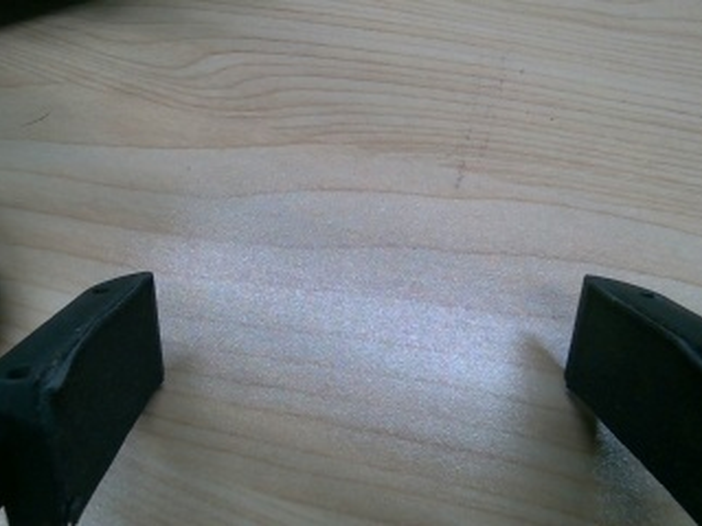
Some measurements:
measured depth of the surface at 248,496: 12.1 cm.
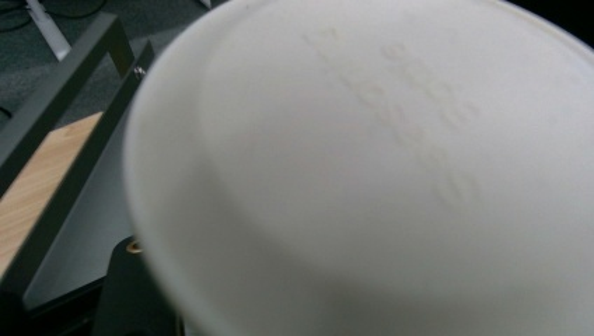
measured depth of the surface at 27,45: 172.5 cm.
